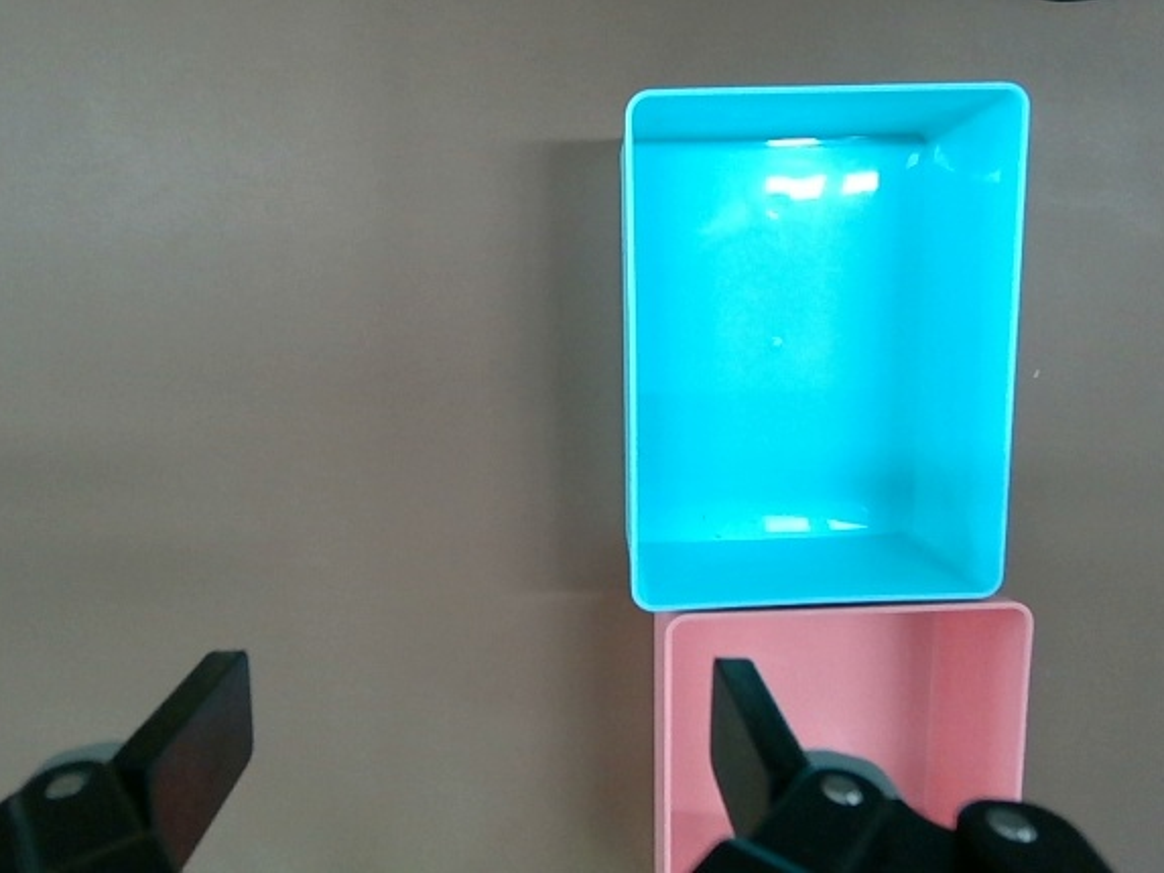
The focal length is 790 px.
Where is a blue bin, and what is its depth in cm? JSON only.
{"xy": [825, 234], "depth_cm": 56.9}
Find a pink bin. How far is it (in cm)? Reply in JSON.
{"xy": [911, 689], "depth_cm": 61.2}
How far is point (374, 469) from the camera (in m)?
0.586
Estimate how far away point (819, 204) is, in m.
0.566
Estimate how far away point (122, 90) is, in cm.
54.9
